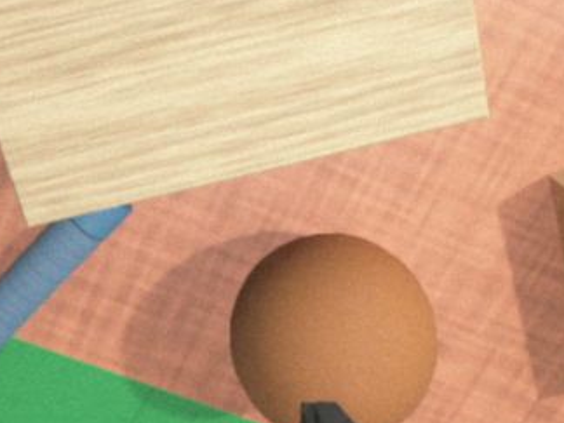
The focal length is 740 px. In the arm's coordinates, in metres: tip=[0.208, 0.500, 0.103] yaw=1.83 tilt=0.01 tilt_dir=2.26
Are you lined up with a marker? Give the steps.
Marker: at (4, 308)
Spot straight below the gripper: (151, 199)
Offset right in the picture: about -0.048 m
Offset up in the picture: about -0.032 m
Picture right, in the arm's axes = (cos(yaw), sin(yaw)) = (cos(1.83), sin(1.83)) = (-0.256, 0.967)
Picture up, in the arm's axes = (-sin(yaw), cos(yaw)) = (-0.967, -0.256)
Move = offset right * picture right + offset up * picture up = -0.048 * (-0.256, 0.967) + (-0.032) * (-0.967, -0.256) = (0.043, -0.038) m
Target = tip + move = (0.208, 0.500) + (0.043, -0.038) = (0.251, 0.462) m
Distance to move = sqrt(0.043^2 + (-0.038)^2) = 0.057 m
Lined up (within 0.02 m)? 0.057 >= 0.02, so no
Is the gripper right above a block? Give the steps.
Block: at (228, 47)
Spot straight below the gripper: (151, 199)
Offset right in the picture: about 0.022 m
Offset up in the picture: about 0.064 m
Picture right, in the arm's axes = (cos(yaw), sin(yaw)) = (cos(1.83), sin(1.83)) = (-0.256, 0.967)
Picture up, in the arm's axes = (-sin(yaw), cos(yaw)) = (-0.967, -0.256)
Move = offset right * picture right + offset up * picture up = 0.022 * (-0.256, 0.967) + 0.064 * (-0.967, -0.256) = (-0.068, 0.005) m
Target = tip + move = (0.208, 0.500) + (-0.068, 0.005) = (0.140, 0.505) m
Distance to move = sqrt((-0.068)^2 + 0.005^2) = 0.068 m
Lined up (within 0.02 m)? 0.068 >= 0.02, so no
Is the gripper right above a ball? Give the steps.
Ball: at (333, 333)
Spot straight below the gripper: (151, 199)
Offset right in the picture: about 0.053 m
Offset up in the picture: about -0.016 m
Picture right, in the arm's axes = (cos(yaw), sin(yaw)) = (cos(1.83), sin(1.83)) = (-0.256, 0.967)
Picture up, in the arm's axes = (-sin(yaw), cos(yaw)) = (-0.967, -0.256)
Move = offset right * picture right + offset up * picture up = 0.053 * (-0.256, 0.967) + (-0.016) * (-0.967, -0.256) = (0.002, 0.055) m
Target = tip + move = (0.208, 0.500) + (0.002, 0.055) = (0.210, 0.555) m
Distance to move = sqrt(0.002^2 + 0.055^2) = 0.055 m
Lined up (within 0.02 m)? 0.055 >= 0.02, so no
